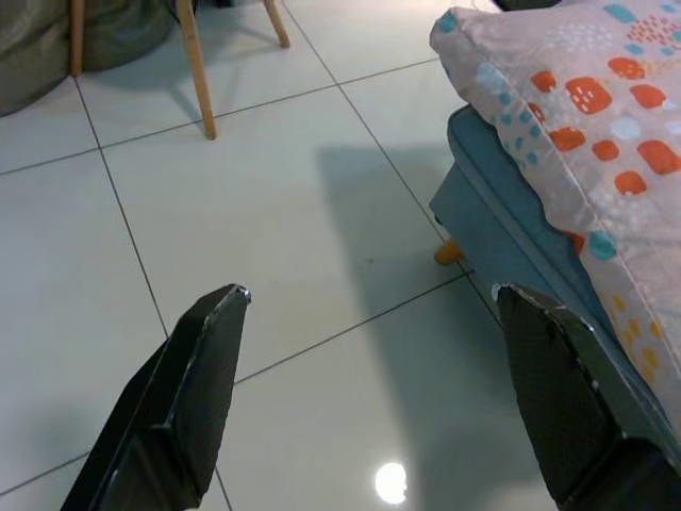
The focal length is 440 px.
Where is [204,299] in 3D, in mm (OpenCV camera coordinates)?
(-30, 10, 96)

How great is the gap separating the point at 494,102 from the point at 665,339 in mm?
296

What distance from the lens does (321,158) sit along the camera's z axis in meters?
1.034

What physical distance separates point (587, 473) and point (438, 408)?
0.785 m

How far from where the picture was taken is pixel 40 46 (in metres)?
0.869

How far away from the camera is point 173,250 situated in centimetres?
87.2

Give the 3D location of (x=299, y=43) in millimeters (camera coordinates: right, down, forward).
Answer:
(-122, -599, 1231)

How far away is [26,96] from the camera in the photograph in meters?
0.941

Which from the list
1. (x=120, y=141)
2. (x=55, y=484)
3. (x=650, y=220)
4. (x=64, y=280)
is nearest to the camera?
(x=650, y=220)

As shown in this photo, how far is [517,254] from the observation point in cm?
58.0

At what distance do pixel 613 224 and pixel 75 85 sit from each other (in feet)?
3.796

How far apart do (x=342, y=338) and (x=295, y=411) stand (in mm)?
158

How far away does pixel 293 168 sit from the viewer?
3.298ft

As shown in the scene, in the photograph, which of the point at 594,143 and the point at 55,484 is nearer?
the point at 594,143

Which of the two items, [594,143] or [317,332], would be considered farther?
[317,332]

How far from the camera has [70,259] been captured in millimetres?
838

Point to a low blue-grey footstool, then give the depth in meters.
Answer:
(507, 238), 0.591 meters

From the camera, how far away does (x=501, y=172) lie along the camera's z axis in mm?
534
